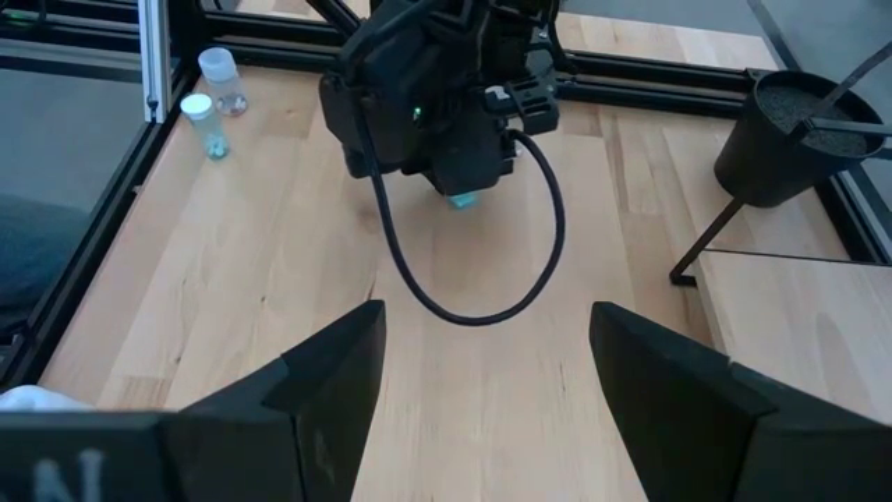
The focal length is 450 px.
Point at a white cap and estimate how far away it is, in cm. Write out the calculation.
Location: (215, 60)
Edges: (211, 47), (223, 82)
Size in the image = √((223 − 211)² + (82 − 47)²) = 37 px
Real size ≈ 3.6 cm
Distance from the camera = focal length × real size ÷ size in the image = 450 × 3.6 ÷ 37 = 43.8 cm
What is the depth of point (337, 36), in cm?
55.4
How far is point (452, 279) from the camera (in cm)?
41.0
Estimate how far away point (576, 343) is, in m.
0.387
